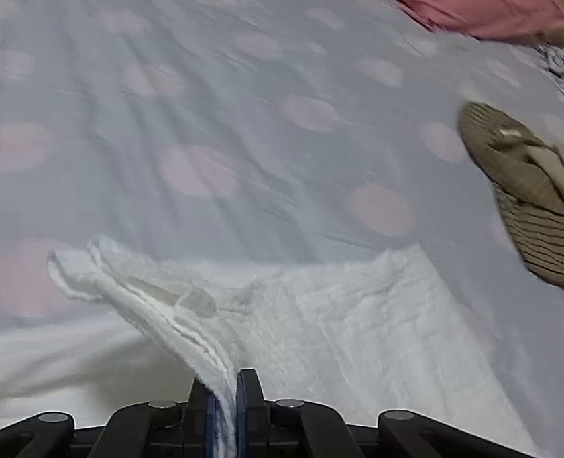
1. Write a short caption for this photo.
A black gripper holds a bunched-up white cloth above a grey polka-dot sheet.
2. What's the z-distance of the bed at (92, 17) from the camera? No need to be exact.
59 centimeters
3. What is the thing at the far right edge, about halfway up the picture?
A brownish, ribbed piece of fabric
4. Give me the range from the camera to pixel (410, 165). No need to be exact.
55 centimeters
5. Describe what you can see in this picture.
A black gripper at the bottom edge is pinching a white cloth and pulling part of it up into a fold. The cloth is over a grey sheet with pale pink dots. A brownish ribbed fabric item is at the right, and some pinkish-red fabric is in the top right corner.
